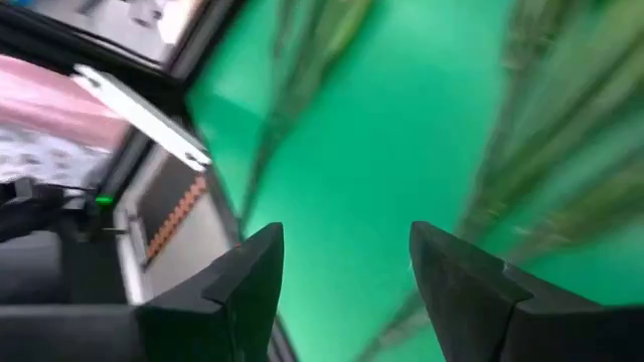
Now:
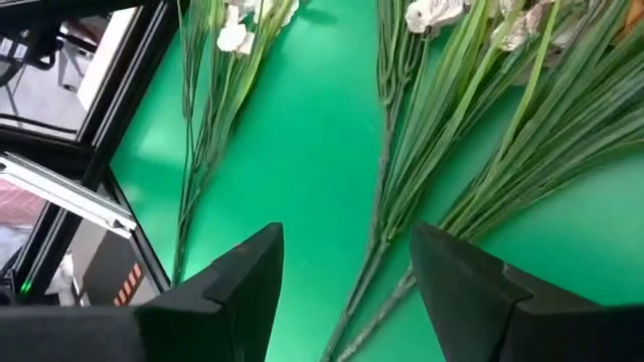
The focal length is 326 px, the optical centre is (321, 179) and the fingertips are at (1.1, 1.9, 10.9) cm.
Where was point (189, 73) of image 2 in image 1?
[286, 13]
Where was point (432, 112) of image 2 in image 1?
[571, 85]
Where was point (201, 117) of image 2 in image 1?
[290, 60]
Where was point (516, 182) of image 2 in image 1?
out of view
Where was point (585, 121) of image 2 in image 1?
out of view
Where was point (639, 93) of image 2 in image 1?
out of view
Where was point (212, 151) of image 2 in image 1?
[297, 97]
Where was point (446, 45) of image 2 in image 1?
[604, 10]
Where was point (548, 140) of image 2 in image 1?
out of view
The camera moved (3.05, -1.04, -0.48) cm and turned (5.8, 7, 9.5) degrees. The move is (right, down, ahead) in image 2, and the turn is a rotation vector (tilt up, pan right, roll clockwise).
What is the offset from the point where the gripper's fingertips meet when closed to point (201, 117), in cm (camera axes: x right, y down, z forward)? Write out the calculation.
Same point in image 1: (290, 60)
Lens distortion: small
Without the rotation = (290, 60) rotated by (-5.8, -7, -9.5) degrees = (234, 104)
Disparity in x = 234 - 201 = 33 px
Pixels from centre = 234 - 321 = -87 px
Depth = (focal length * move right - pixels from centre * move ahead) / disparity = (326 * 3.05 - (-87) * (-0.48)) / 33 = (994.3 - 41.76) / 33 = 952.54 / 33 = 28.9 cm
Right of the camera = (x - centre x) * depth / focal length = (201 - 321) * 28.9 / 326 = -10.6 cm
Down from the camera = (y - centre y) * depth / focal length = (117 - 179) * 28.9 / 326 = -5.5 cm
Offset = (right, down, depth) - fingertips = (-10.6, -5.5, 28.9) - (1.1, 1.9, 10.9) = (-11.7, -7.4, 18.0) cm
Between the fingers? no
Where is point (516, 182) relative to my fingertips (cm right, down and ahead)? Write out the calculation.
Same point in image 1: out of view, so can't triangulate
Depth ~ 14.3 cm
Right of the camera ~ 8.7 cm
Down from the camera ~ 0.2 cm
Offset = (right, down, depth) - fingertips = (8.7, 0.2, 14.3) - (1.1, 1.9, 10.9) = (7.6, -1.7, 3.4) cm
Between the fingers? no
